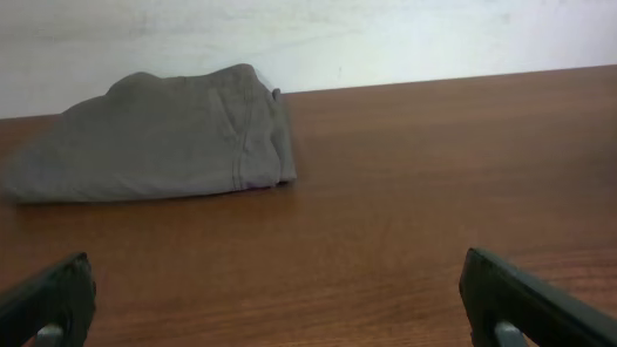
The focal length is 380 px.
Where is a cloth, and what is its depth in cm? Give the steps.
Pixel: (178, 136)
Opposite edges: (24, 145), (287, 124)
Size in pixels = sqrt((287 - 24)^2 + (145 - 124)^2) = 264 px
Actual size ≈ 31.3 cm
Depth = focal length * actual size / size in pixels = 380 * 31.3 / 264 = 45.1 cm
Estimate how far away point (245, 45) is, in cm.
59.3
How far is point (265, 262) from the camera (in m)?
0.325
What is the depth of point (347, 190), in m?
0.403
